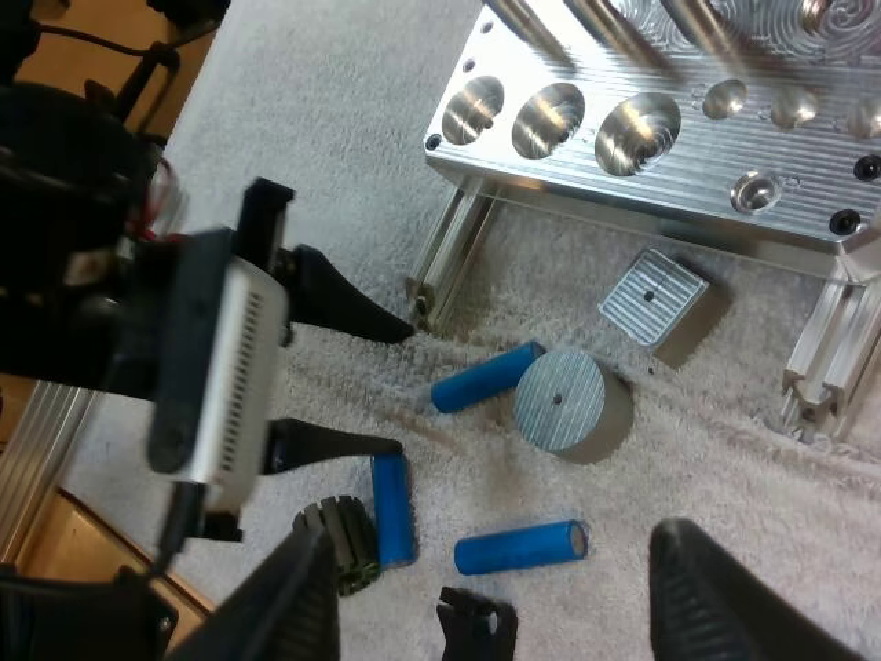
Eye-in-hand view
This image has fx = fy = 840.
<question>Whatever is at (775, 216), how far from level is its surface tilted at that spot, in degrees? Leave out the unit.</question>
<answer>2</answer>
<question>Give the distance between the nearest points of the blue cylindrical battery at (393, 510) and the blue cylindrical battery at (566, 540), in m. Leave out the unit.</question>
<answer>0.034</answer>
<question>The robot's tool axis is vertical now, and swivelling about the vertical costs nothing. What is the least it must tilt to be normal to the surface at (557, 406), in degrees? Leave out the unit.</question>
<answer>1</answer>
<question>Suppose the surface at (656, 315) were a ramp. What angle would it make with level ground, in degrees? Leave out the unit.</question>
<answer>1</answer>
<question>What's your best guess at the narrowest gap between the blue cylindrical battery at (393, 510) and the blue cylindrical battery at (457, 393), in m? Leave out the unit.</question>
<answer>0.035</answer>
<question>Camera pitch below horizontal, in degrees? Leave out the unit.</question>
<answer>47</answer>
